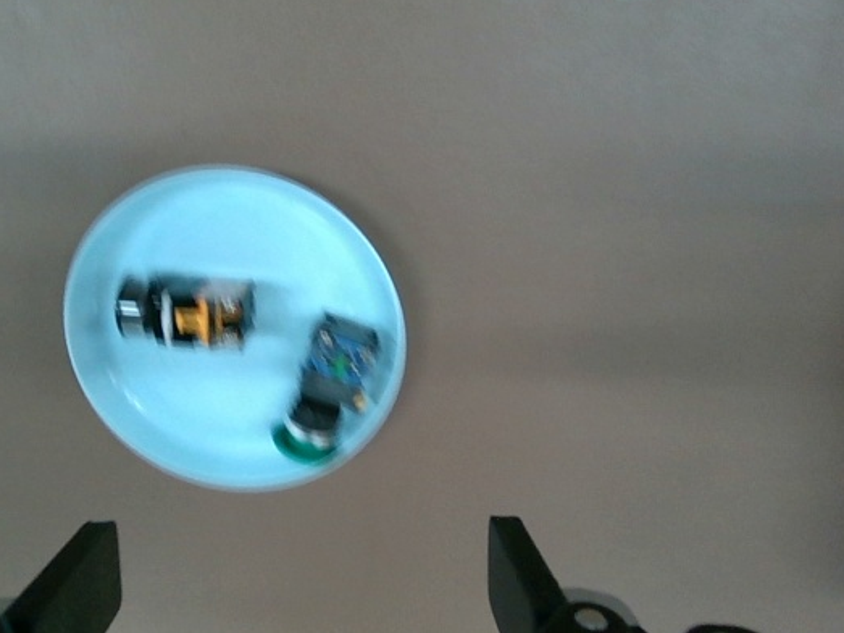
Q1. To center the gripper on the light blue plate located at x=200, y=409, go left or right?
A1. left

Q2. From the camera, how far is the light blue plate?
A2. 14.6 in

